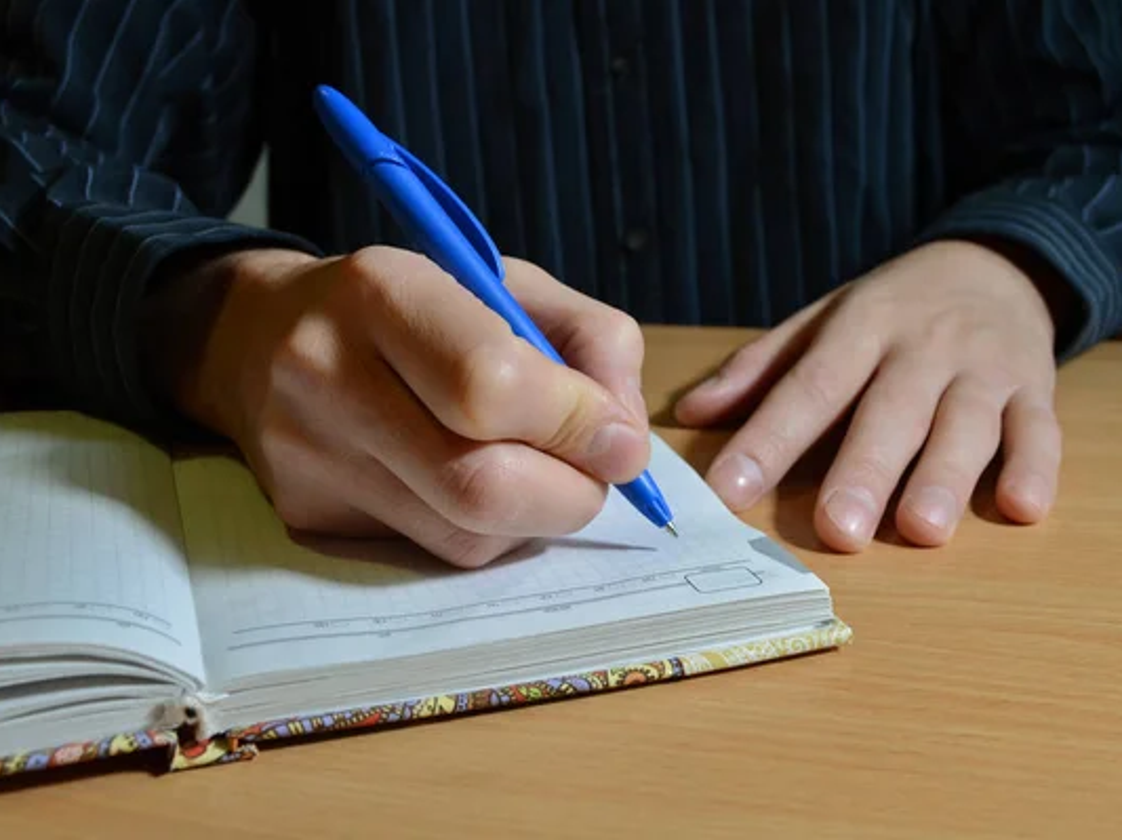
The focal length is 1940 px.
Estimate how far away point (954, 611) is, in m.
0.432
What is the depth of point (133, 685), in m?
0.382
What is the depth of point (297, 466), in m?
0.441
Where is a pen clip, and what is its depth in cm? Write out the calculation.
Position in the image: (451, 209)
Opposite edges: (390, 140), (504, 278)
Apparent span = sqrt((504 - 390)^2 + (278 - 140)^2) = 179 px
Actual span ≈ 4.2 cm
Depth = focal length * actual span / apparent span = 1940 * 4.2 / 179 = 45.5 cm
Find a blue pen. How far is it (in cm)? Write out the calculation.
Position in the image: (449, 243)
Opposite edges: (323, 87), (676, 533)
Apparent span = sqrt((676 - 323)^2 + (533 - 87)^2) = 569 px
Actual span ≈ 13.0 cm
Depth = focal length * actual span / apparent span = 1940 * 13.0 / 569 = 44.3 cm
